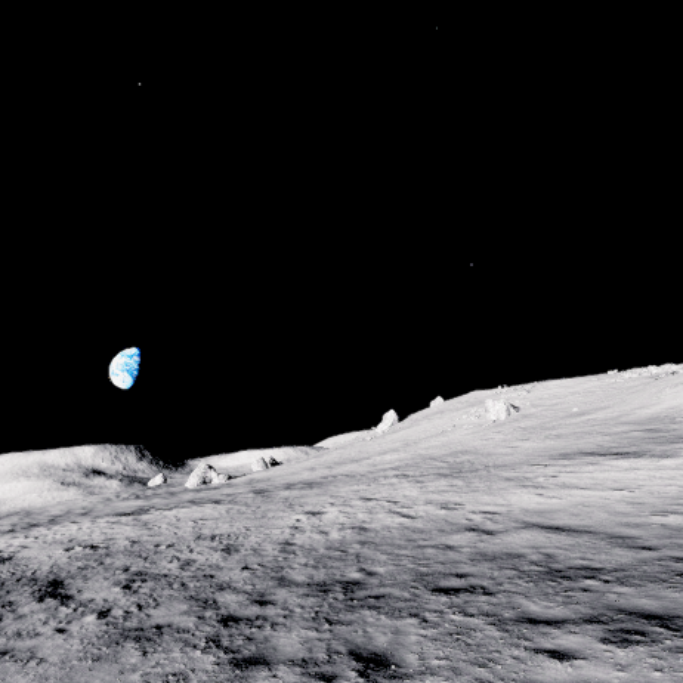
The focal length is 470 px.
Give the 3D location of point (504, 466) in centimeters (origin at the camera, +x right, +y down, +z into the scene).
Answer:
(916, 719, 2637)

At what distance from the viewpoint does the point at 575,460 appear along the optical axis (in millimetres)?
24361

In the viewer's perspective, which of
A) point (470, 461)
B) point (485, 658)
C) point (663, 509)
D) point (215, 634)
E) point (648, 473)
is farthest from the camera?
point (470, 461)

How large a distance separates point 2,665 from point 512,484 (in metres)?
19.2

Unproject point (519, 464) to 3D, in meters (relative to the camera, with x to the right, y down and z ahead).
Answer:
(9.84, 7.01, 26.00)

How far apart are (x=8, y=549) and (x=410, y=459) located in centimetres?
2921

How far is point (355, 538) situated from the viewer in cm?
1509

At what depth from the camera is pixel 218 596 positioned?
1035 centimetres

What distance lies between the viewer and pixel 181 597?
10588 mm

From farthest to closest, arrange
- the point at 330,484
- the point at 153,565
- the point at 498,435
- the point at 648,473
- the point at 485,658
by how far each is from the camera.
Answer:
1. the point at 498,435
2. the point at 330,484
3. the point at 648,473
4. the point at 153,565
5. the point at 485,658

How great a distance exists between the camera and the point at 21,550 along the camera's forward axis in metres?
22.6

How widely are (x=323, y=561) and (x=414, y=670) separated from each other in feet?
23.8

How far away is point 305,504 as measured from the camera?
24.6m

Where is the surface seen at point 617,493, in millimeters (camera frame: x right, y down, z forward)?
(9646, 5421, 16465)

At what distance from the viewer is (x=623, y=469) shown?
2044 centimetres

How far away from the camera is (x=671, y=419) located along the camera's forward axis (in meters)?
30.8

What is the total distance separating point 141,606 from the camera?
33.5ft

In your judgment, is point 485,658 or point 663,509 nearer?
point 485,658

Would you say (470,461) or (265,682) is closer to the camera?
(265,682)

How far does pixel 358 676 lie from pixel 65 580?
12.6 metres

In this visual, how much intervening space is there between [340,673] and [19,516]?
63.8 metres

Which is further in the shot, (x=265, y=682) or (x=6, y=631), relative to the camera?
(x=6, y=631)

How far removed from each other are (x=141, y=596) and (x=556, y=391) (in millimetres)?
53567
